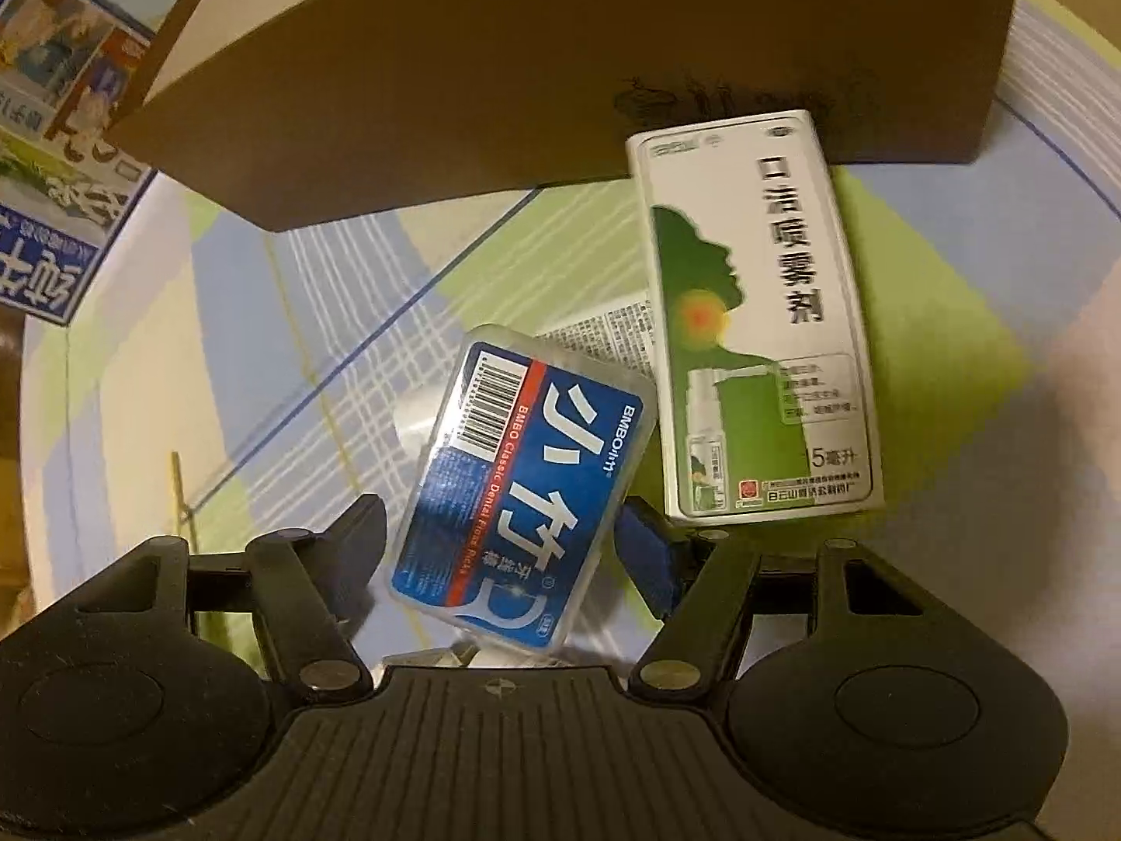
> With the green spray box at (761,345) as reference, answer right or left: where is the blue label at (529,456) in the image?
Left
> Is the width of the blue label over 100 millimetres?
No
